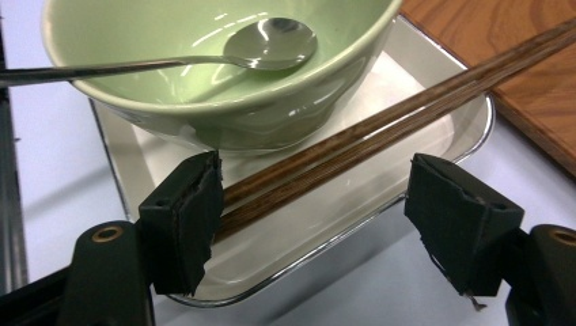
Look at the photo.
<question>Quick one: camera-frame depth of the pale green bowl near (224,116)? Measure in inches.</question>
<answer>about 2.9 inches</answer>
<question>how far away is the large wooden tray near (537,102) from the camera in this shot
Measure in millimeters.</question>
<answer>about 131 millimeters</answer>
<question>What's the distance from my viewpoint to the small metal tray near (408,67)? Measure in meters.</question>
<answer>about 0.147 meters</answer>
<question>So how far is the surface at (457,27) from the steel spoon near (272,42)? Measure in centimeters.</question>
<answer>about 9.9 centimeters</answer>
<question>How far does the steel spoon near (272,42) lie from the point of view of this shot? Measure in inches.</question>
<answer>about 5.4 inches</answer>
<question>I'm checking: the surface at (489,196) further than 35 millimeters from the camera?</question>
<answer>yes</answer>
